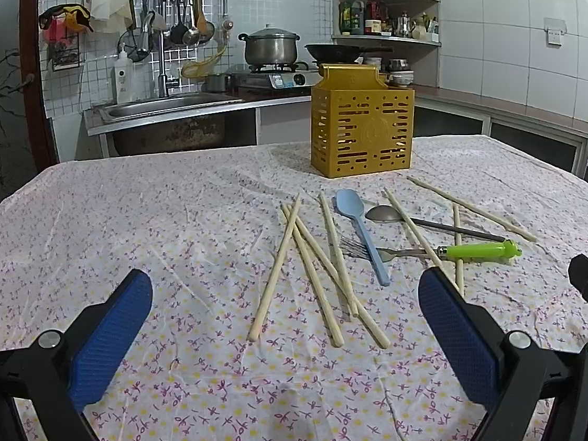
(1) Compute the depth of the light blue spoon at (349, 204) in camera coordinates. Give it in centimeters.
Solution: About 38.3 centimeters
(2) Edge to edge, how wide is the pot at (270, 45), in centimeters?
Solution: About 23.8 centimeters
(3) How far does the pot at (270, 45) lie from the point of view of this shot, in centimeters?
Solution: About 136.8 centimeters
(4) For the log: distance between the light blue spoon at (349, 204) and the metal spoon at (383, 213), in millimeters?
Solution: About 44 millimeters
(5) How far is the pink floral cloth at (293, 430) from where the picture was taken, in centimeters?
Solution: About 13.6 centimeters
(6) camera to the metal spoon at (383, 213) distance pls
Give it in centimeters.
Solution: About 36.4 centimeters
